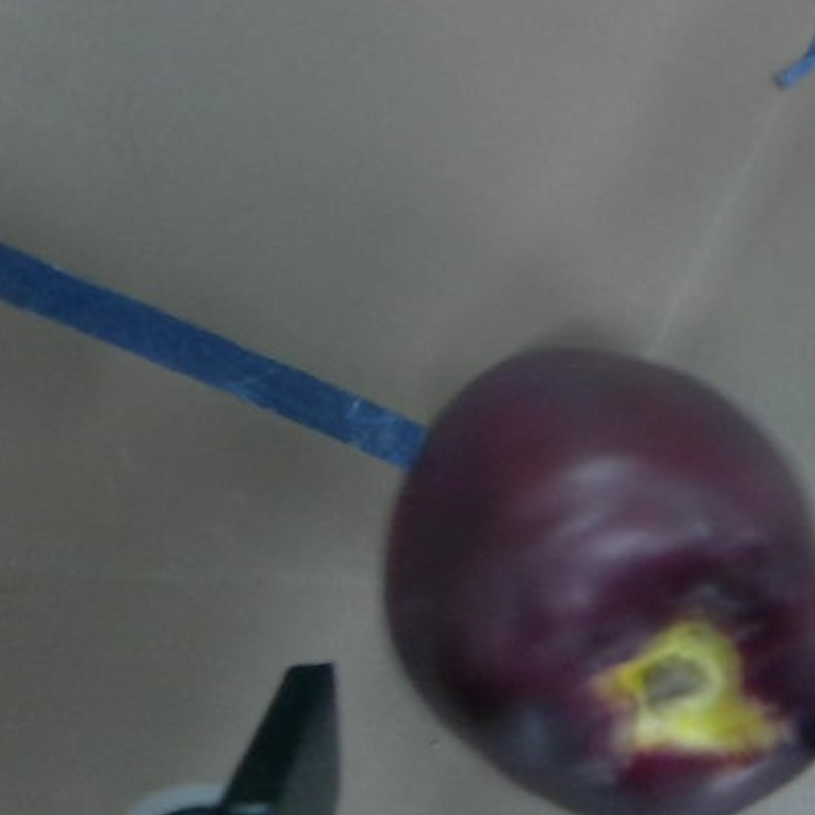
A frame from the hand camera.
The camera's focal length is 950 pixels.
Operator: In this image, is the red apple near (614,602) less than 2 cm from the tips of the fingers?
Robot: No.
